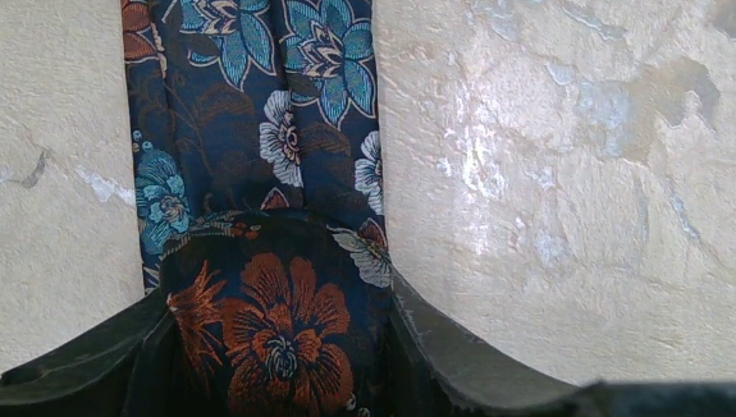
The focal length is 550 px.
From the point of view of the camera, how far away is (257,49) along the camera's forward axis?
0.479ft

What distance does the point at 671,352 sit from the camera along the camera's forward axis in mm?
178

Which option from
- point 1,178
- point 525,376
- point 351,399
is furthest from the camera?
point 1,178

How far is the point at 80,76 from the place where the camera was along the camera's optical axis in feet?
0.493

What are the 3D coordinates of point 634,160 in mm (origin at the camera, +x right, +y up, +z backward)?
(82, 15, -176)

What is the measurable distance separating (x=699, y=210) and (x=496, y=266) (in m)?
0.068

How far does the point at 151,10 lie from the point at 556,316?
14.6 cm

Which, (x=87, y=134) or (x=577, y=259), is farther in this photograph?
(x=577, y=259)

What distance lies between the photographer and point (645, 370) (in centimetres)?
17.6

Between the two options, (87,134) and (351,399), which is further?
(87,134)

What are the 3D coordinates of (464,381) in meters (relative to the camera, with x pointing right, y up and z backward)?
(0.012, -0.022, -0.073)

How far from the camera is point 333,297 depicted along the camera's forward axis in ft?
0.336

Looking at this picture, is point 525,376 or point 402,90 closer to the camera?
point 525,376

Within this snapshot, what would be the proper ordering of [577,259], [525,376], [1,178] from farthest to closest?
1. [577,259]
2. [1,178]
3. [525,376]

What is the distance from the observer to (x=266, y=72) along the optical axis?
14.6 centimetres

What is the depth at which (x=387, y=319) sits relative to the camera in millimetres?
102

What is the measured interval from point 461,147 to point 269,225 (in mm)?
76

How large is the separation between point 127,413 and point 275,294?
0.126 ft

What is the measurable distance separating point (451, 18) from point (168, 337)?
4.94 inches

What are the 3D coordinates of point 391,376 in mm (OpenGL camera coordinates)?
(3, -25, -84)

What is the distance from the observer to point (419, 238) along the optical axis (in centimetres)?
16.6

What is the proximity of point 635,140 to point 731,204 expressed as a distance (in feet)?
0.120

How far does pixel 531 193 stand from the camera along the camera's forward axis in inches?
6.74
